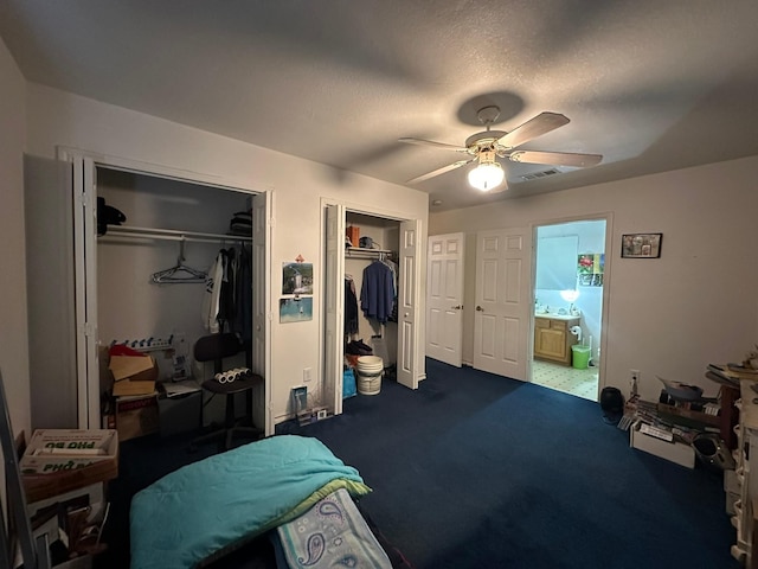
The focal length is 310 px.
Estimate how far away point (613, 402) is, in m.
3.248
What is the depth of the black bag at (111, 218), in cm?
242.0
